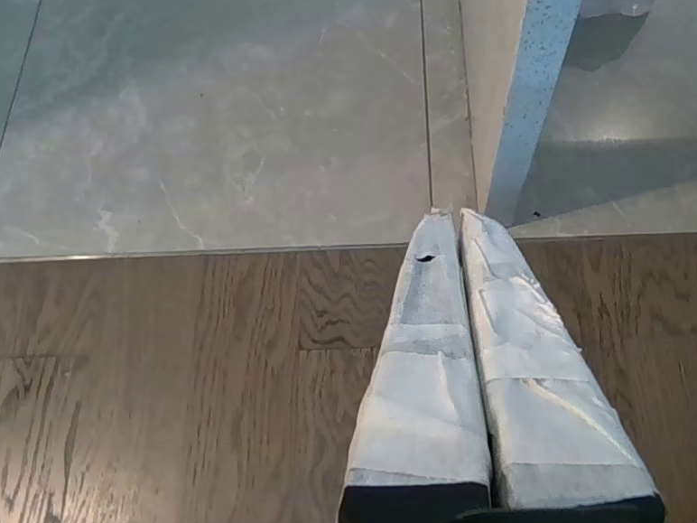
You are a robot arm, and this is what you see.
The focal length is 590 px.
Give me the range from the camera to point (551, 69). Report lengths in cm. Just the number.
47.0
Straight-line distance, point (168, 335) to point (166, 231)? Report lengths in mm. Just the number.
145
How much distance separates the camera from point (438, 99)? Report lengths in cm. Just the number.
84.9
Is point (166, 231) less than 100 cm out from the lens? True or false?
true
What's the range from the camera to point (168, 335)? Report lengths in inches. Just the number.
29.5
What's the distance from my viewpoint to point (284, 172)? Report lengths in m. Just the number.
0.828
